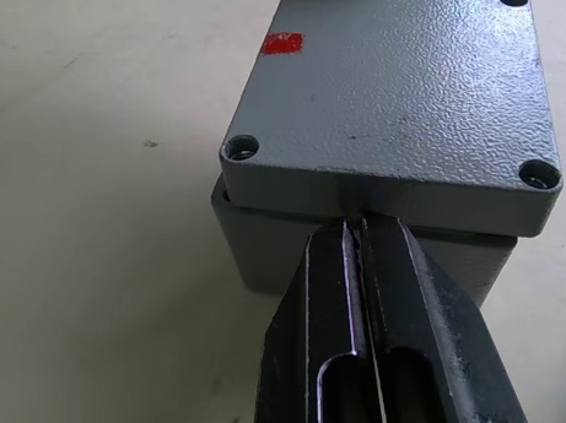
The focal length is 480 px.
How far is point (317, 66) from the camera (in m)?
0.111
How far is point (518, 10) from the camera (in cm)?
12.6
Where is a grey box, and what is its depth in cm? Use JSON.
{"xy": [265, 239], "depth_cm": 11.3}
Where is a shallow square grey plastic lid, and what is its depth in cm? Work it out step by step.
Pixel: (394, 101)
Endpoints: (245, 90), (549, 117)
Size in the image = √((549 − 245)² + (117 − 90)²) = 305 px
Physical size ≈ 6.5 cm
Distance = focal length × physical size / size in the image = 480 × 6.5 / 305 = 10.2 cm
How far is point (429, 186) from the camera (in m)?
0.089
